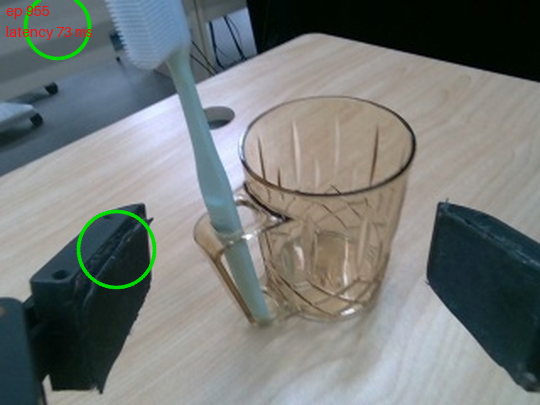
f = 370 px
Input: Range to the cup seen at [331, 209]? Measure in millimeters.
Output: 144 mm
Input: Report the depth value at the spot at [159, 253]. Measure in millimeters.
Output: 259 mm
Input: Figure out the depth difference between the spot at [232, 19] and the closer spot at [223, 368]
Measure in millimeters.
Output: 1708 mm
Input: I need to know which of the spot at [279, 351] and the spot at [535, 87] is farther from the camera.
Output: the spot at [535, 87]
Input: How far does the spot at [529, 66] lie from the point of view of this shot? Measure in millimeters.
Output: 981 mm
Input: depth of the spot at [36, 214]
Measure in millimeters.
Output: 304 mm
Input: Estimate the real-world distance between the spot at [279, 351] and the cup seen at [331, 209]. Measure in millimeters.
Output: 97 mm
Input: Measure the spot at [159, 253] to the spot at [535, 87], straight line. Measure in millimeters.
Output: 388 mm
